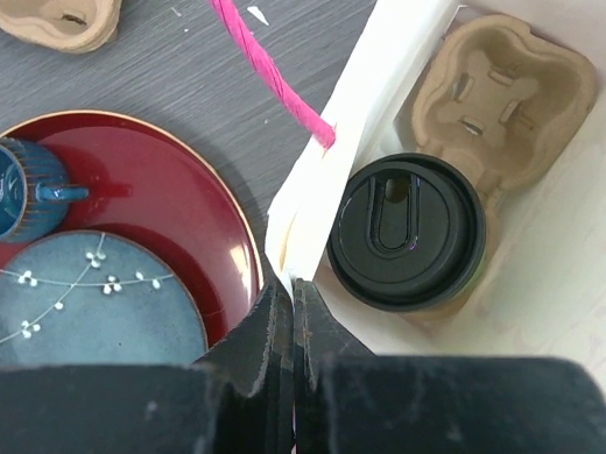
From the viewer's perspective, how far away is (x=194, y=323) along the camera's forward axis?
379 mm

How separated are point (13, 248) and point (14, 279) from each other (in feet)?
0.114

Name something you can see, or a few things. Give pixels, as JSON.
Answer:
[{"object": "paper bag", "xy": [375, 85]}]

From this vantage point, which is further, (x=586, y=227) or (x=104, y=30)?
(x=104, y=30)

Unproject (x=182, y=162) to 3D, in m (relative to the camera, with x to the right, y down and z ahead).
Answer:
(-0.101, -0.054, 0.382)

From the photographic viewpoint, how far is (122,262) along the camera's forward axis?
1.267 feet

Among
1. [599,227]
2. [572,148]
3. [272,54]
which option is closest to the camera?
[599,227]

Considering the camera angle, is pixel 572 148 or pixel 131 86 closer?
pixel 572 148

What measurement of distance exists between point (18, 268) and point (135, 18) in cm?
23.8

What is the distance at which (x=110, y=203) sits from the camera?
402mm

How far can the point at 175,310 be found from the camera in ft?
1.258

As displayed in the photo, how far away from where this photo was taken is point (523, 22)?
269mm

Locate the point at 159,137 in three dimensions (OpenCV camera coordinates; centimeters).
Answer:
(-11.9, -7.4, 37.8)

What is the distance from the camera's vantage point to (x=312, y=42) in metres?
0.371

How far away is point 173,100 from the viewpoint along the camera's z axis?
0.388m

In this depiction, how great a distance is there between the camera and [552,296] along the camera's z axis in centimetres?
23.3

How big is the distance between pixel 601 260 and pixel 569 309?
0.027 m

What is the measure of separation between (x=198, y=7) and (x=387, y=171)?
0.240 m
